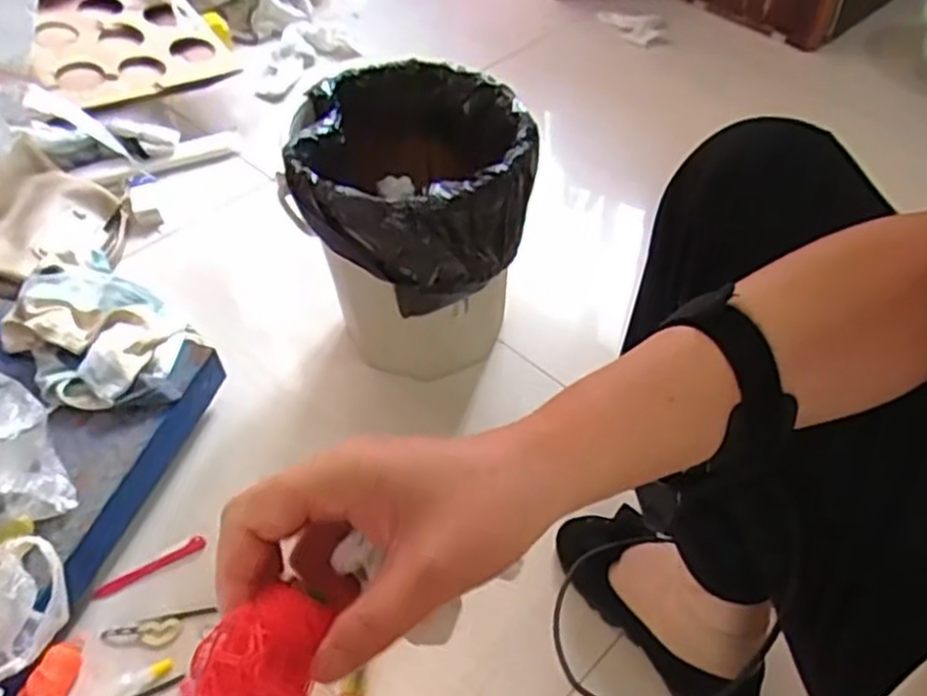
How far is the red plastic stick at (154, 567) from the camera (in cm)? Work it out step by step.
Endpoints: (92, 596), (205, 539)
Actual size ≈ 12.3 cm
Size in pixels = sqrt((205 - 92)^2 + (596 - 539)^2) = 127 px
Focal length ≈ 760 px
Depth = focal length * actual size / size in pixels = 760 * 12.3 / 127 = 73.6 cm
